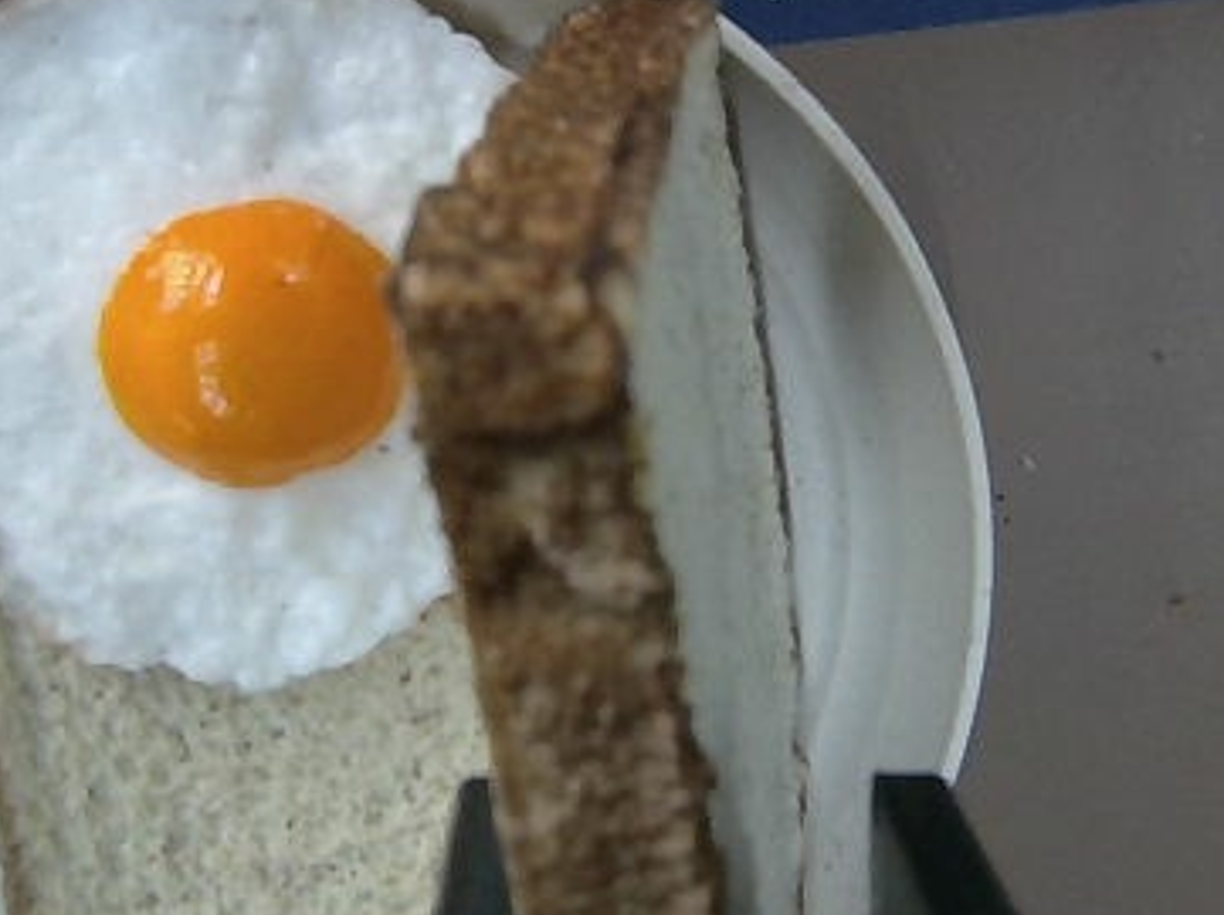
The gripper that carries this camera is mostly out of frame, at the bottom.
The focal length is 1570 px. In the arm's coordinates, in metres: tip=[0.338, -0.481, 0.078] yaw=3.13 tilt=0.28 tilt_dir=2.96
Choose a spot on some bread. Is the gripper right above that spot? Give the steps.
Bread: pixel (591, 604)
Spot straight below the gripper: (706, 879)
Offset right in the picture ~ -0.023 m
Offset up in the picture ~ 0.044 m
Picture right, in the arm's axes = (cos(yaw), sin(yaw)) = (cos(3.13), sin(3.13)) = (-1.000, 0.012)
Picture up, in the arm's axes = (-sin(yaw), cos(yaw)) = (-0.012, -1.000)
Move = offset right * picture right + offset up * picture up = -0.023 * (-1.000, 0.012) + 0.044 * (-0.012, -1.000) = (0.022, -0.044) m
Target = tip + move = (0.338, -0.481) + (0.022, -0.044) = (0.360, -0.525) m
Distance to move = sqrt(0.022**2 + (-0.044)**2) = 0.049 m
Lined up (within 0.02 m)? 0.049 >= 0.02, so no
